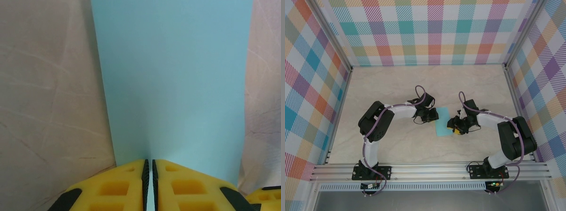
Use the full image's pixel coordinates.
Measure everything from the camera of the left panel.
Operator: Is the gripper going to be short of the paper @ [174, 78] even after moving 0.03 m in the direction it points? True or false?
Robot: false
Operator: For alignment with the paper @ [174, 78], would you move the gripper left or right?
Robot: right
